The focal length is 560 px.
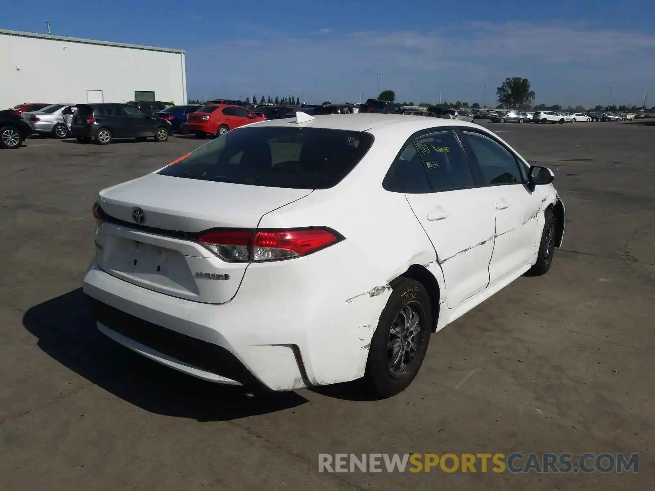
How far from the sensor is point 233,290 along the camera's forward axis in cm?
274

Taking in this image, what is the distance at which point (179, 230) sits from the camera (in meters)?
2.85

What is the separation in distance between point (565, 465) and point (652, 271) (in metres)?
3.85

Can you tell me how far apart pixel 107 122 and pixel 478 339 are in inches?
798

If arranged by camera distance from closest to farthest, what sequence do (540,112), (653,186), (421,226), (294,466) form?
(294,466) → (421,226) → (653,186) → (540,112)

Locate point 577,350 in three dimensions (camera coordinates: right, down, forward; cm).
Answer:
(181, 76, 407)

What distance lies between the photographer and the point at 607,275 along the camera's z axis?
18.9 ft

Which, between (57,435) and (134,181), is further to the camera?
(134,181)

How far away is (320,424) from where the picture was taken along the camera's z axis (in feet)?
10.3

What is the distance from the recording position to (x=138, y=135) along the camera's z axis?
22.2 m

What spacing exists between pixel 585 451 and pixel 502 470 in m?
0.50

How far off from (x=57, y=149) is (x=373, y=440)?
1858 cm

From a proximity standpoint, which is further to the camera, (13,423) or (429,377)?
(429,377)

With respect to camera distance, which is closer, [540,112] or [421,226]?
[421,226]

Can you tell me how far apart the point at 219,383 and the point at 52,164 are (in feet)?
44.9

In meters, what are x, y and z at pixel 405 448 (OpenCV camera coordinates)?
(0.40, 1.06, 2.93)

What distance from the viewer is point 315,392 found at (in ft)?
11.5

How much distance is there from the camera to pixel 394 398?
3410 millimetres

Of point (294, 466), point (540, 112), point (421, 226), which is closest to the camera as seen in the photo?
point (294, 466)

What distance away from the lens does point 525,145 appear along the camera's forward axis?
2398 centimetres

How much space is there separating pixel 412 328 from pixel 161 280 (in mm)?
1519

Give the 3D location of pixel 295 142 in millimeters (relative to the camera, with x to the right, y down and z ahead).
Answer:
(-212, -683, 3711)

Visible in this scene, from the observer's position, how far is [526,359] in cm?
394
